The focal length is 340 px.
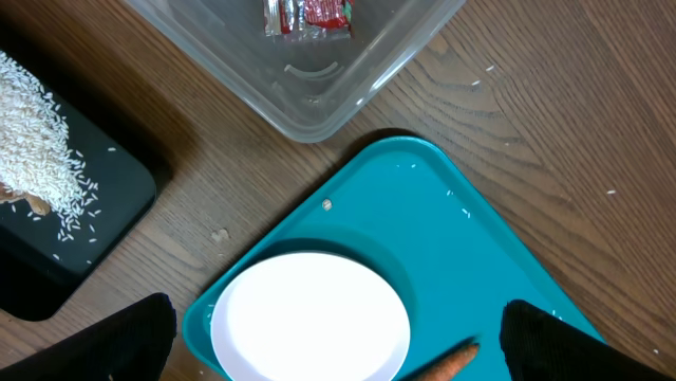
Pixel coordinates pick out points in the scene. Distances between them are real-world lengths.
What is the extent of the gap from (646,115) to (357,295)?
0.963ft

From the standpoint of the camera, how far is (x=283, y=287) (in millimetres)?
319

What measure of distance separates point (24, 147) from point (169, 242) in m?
0.133

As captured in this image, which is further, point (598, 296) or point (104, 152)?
point (598, 296)

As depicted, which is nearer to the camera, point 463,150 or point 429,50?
point 429,50

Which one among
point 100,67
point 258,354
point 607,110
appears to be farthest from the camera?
point 258,354

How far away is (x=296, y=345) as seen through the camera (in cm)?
34.1

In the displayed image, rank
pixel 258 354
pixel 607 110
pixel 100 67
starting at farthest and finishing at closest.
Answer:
pixel 258 354 → pixel 607 110 → pixel 100 67

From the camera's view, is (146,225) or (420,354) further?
(420,354)

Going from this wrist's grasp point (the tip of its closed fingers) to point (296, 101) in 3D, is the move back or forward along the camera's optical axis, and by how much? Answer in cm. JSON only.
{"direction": "forward", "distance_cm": 17.6}

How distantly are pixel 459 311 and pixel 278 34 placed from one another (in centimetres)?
29.9

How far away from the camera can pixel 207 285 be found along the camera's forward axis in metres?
0.327

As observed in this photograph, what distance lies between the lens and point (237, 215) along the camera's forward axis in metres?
0.305

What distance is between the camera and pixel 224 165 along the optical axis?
29.0 cm

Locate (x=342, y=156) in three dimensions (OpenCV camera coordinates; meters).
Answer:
(0.003, -0.030, 0.290)

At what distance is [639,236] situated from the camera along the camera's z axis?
0.324m

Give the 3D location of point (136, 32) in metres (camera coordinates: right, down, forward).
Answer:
(-0.152, -0.120, 0.255)

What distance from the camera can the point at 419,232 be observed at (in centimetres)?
31.2

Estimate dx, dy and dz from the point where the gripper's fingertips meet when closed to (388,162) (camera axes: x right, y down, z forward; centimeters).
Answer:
(4.3, -5.8, 19.5)

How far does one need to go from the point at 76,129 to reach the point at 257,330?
23.4 centimetres

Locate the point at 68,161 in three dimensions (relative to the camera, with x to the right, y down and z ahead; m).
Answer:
(-0.223, -0.025, 0.280)

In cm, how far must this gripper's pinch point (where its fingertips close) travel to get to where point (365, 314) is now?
25.1

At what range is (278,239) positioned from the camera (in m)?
0.310

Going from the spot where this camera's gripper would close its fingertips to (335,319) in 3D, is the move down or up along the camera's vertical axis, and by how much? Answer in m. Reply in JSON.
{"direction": "down", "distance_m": 0.089}

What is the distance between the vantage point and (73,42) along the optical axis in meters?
0.256

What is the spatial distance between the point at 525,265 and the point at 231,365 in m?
0.301

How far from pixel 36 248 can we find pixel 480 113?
407 mm
